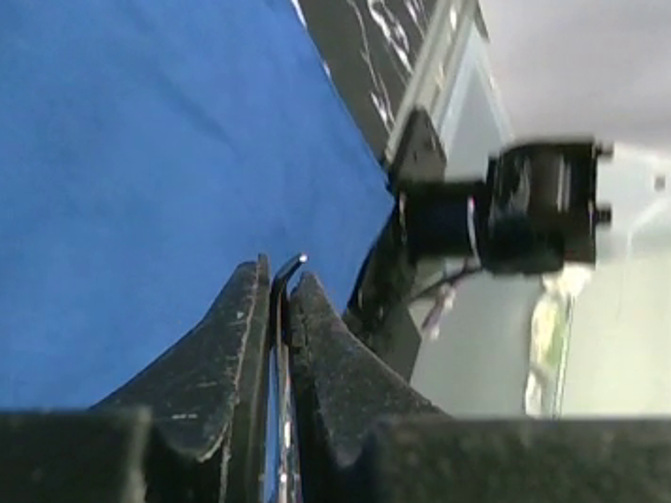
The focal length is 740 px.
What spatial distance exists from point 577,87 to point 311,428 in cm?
79.2

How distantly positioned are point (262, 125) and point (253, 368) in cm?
31.5

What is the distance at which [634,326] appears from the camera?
272.9 cm

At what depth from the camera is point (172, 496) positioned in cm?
4.5

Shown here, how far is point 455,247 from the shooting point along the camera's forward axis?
538 millimetres

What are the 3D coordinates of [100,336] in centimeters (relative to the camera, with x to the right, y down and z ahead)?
(-9.5, 3.4, 29.6)

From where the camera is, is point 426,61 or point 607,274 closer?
point 426,61

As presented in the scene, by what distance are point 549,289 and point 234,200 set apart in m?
0.650

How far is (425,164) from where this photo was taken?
23.75 inches

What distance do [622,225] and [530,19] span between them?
352 mm

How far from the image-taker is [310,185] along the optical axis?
1.436ft

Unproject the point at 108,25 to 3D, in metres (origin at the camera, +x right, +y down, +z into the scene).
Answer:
(-0.096, -0.095, 0.300)

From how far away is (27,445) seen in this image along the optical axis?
0.107ft

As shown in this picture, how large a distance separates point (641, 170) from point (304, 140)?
0.694 ft

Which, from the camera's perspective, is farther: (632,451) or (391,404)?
(391,404)

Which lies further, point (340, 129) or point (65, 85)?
point (340, 129)

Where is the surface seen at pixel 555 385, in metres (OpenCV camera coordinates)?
(0.277, 0.168, 0.972)

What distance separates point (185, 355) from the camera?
97 mm

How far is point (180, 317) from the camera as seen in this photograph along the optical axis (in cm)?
33.6

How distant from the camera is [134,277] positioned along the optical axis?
312mm

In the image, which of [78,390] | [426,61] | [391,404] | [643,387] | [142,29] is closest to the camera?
[391,404]

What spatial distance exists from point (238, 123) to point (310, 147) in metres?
0.070

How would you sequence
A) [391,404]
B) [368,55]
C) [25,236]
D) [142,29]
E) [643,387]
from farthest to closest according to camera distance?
[643,387]
[368,55]
[142,29]
[25,236]
[391,404]
